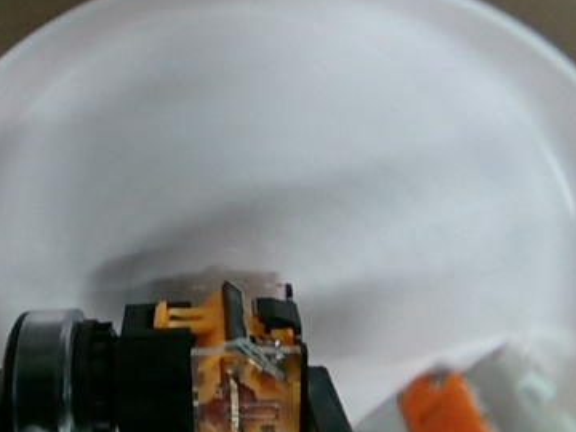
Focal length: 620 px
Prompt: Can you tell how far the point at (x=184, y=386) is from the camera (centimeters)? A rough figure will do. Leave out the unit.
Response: 13

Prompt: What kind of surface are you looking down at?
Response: I am looking down at a smooth, white surface with a curved, raised rim, like a plate or shallow bowl.

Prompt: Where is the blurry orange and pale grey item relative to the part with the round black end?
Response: The blurry orange and pale grey item is to the right of the part with the round black end.

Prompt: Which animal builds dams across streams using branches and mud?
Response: The beaver

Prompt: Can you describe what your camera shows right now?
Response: A black and orange mechanical or electrical part is at the lower left and a blurry orange and pale grey item is at the lower right, against a rounded white dish.

